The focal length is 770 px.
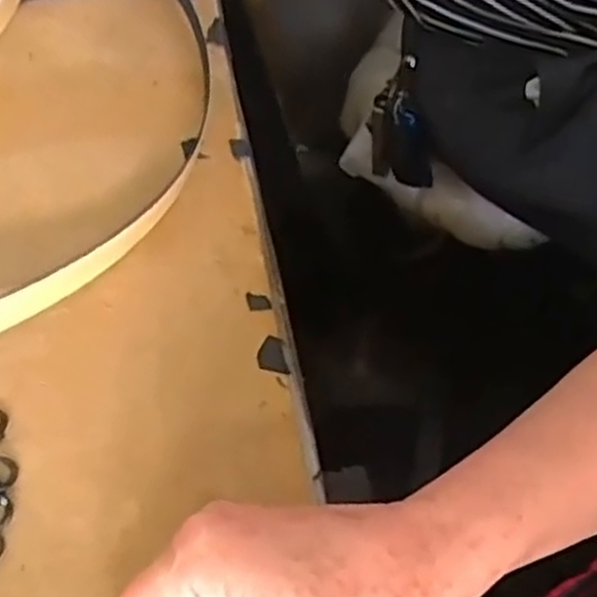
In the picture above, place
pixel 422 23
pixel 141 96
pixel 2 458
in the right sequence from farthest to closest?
pixel 422 23
pixel 141 96
pixel 2 458

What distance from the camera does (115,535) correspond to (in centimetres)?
27.5

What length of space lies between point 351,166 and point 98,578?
555mm

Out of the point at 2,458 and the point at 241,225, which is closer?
the point at 2,458

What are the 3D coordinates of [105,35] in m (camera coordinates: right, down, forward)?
(-0.087, -0.120, 0.376)

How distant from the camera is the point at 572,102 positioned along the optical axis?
0.534 meters

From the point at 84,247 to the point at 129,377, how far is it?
0.201 feet

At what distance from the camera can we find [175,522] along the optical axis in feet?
0.913

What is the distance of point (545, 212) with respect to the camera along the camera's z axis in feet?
1.881

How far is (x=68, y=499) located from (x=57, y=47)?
0.688 ft

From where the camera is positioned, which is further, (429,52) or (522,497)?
(429,52)

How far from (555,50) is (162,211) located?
1.087ft

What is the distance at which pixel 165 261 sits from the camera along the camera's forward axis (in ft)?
1.062

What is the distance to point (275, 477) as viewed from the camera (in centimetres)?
29.2

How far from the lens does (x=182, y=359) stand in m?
0.307

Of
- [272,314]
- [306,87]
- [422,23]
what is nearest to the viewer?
[272,314]

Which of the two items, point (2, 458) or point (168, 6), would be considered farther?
point (168, 6)

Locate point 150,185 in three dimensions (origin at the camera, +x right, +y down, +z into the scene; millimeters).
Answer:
(-62, -48, 344)

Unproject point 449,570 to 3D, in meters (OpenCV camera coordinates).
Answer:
(0.045, 0.081, 0.220)

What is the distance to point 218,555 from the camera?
215 mm

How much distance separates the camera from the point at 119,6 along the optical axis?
0.385 metres

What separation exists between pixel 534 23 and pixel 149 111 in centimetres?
30.7

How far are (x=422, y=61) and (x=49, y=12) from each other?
1.044ft
